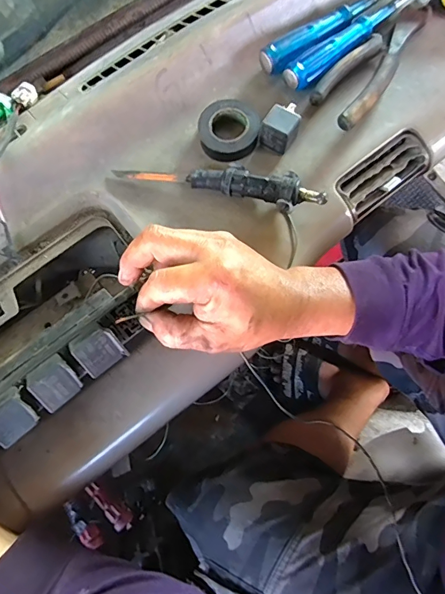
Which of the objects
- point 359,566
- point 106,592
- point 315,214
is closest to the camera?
point 106,592

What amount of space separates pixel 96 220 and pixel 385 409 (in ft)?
2.275

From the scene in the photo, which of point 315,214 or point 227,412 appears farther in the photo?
point 227,412

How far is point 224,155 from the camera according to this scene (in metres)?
0.405

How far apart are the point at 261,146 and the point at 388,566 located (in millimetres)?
443

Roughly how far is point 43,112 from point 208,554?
51.6cm

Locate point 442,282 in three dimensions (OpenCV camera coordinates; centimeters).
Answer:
(18.3, -1.2, 35.2)

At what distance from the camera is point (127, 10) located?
1.568ft

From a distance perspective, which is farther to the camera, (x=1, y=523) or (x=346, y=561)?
(x=346, y=561)

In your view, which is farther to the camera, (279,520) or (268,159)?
(279,520)

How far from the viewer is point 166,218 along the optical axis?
1.323 feet

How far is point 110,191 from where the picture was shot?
41.1cm

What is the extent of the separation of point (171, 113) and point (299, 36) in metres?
0.147

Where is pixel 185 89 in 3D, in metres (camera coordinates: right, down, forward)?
(-0.037, -0.207, 0.423)

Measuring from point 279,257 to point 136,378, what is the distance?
16.9 centimetres

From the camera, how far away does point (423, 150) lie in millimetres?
425

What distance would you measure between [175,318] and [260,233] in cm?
12.9

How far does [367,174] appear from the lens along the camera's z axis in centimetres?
42.0

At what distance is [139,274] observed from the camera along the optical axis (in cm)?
32.0

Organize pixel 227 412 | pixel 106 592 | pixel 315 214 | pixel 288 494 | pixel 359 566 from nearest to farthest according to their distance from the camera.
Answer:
pixel 106 592, pixel 315 214, pixel 359 566, pixel 288 494, pixel 227 412

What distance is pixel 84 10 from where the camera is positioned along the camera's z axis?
5.642 ft

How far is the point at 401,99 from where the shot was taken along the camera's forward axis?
1.384 feet

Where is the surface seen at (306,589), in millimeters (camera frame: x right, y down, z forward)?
(87, 305, 441)
